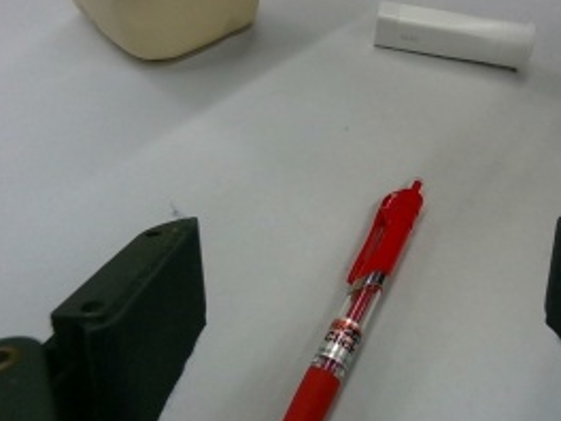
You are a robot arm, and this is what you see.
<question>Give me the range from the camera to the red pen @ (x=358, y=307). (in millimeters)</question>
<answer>163</answer>
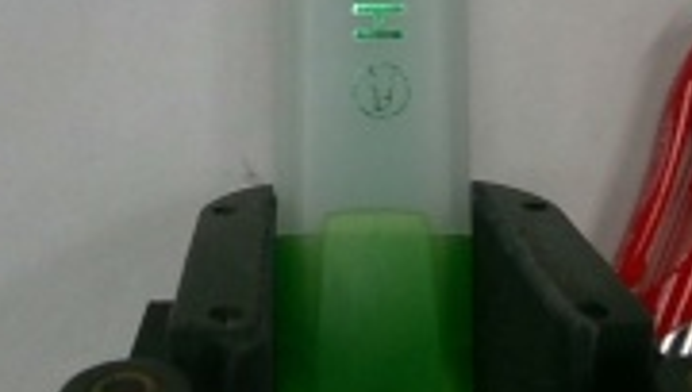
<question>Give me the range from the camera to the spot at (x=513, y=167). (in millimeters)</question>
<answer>118</answer>
